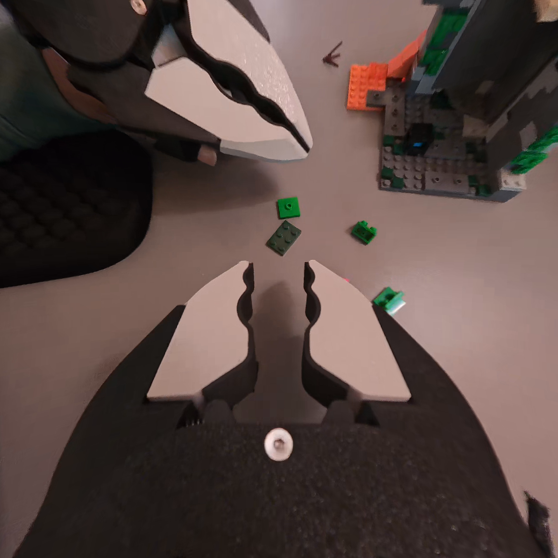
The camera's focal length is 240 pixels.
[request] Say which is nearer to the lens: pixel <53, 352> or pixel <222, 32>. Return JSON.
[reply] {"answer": "pixel <222, 32>"}
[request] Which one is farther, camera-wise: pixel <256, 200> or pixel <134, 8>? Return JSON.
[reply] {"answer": "pixel <256, 200>"}
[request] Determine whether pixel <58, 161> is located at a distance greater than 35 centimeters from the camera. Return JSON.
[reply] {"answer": false}
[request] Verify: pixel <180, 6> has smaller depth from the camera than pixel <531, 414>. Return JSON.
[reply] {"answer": true}
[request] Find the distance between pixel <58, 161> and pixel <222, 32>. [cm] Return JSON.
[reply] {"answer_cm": 16.1}
